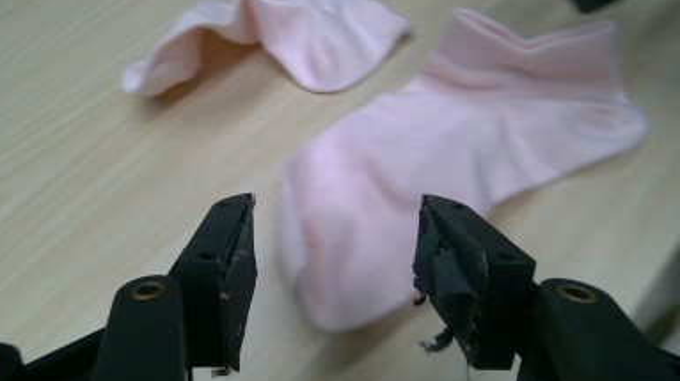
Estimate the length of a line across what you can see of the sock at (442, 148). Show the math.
True size ≈ 17.7 cm
Edge pixels: (282, 260), (613, 31)
Size in the image = √((613 - 282)² + (260 - 31)²) = 402 px
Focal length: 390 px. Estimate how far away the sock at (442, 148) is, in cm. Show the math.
Depth = focal length · true size / size in the image = 390 · 17.7 / 402 = 17.2 cm
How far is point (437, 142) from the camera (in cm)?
17.2
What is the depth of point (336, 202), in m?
0.161
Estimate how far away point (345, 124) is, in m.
0.183
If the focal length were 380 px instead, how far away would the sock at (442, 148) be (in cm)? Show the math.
Depth = focal length · true size / size in the image = 380 · 17.7 / 402 = 16.7 cm
